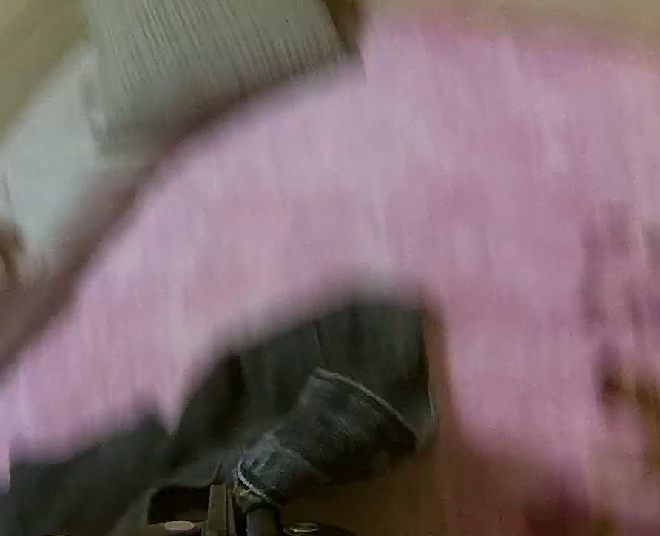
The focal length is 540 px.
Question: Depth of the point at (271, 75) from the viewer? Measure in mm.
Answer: 797 mm

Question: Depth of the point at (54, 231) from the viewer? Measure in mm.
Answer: 793 mm

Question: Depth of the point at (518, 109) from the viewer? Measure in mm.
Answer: 564 mm

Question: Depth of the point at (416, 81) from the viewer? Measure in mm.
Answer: 670 mm

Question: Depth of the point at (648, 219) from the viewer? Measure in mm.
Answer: 414 mm

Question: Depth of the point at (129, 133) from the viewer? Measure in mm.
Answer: 828 mm

